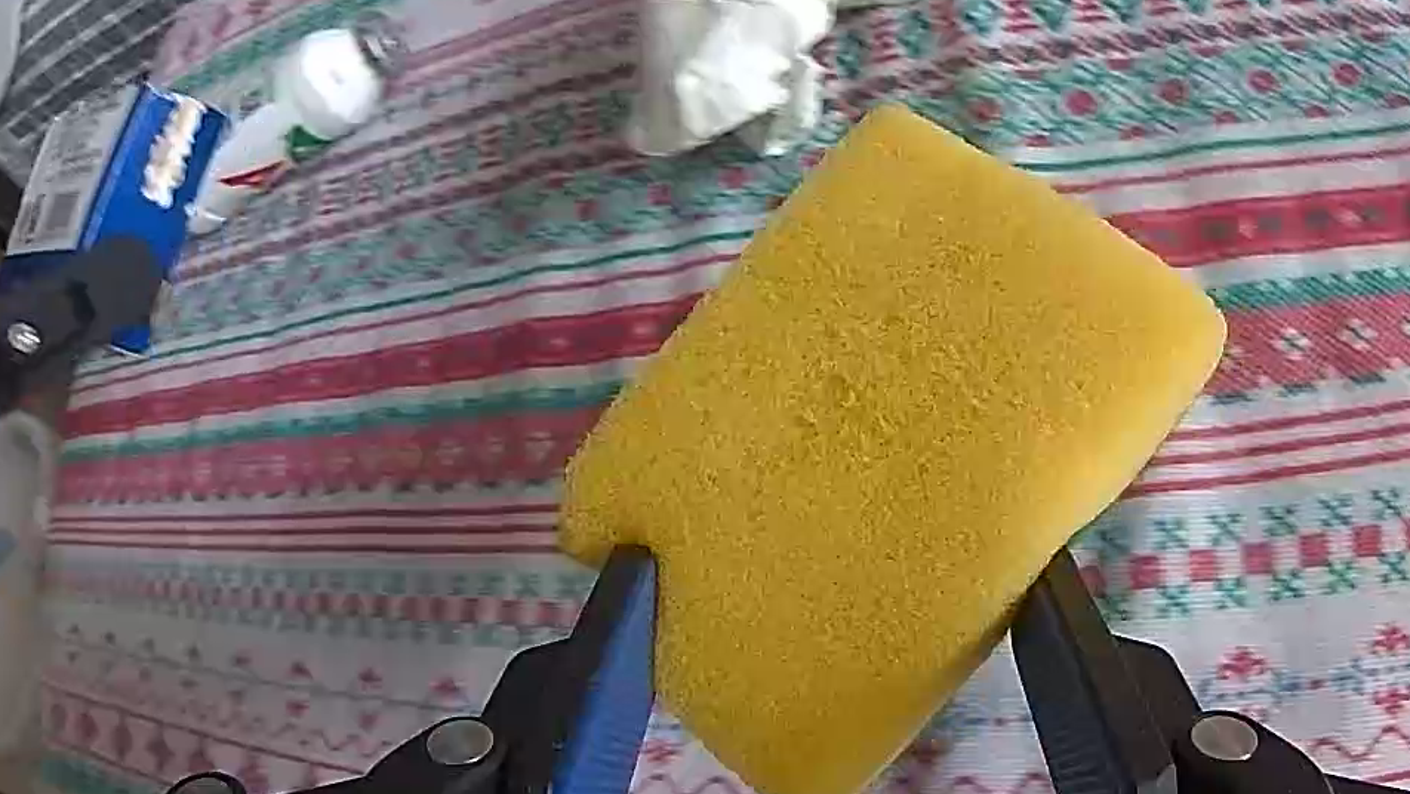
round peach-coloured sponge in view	No.
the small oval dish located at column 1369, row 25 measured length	Not in this picture.
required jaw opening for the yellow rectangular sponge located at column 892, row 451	5.6 cm.
